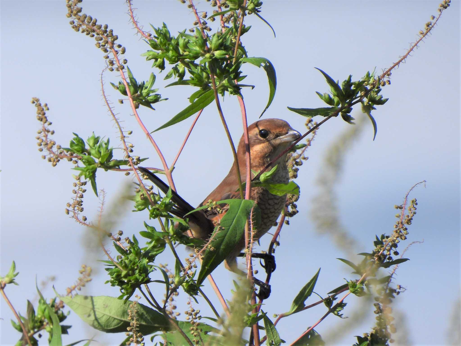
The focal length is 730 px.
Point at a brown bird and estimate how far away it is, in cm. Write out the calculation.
Location: (227, 189)
Edge pixels: (194, 236), (291, 128)
Size in the image = sqrt((291 - 194)**2 + (236 - 128)**2) = 145 px
Real size ~ 10.8 cm
Depth = focal length * real size / size in the image = 730 * 10.8 / 145 = 54.4 cm
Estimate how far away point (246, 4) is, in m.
0.29
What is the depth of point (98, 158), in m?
0.29
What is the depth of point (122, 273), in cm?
27.6
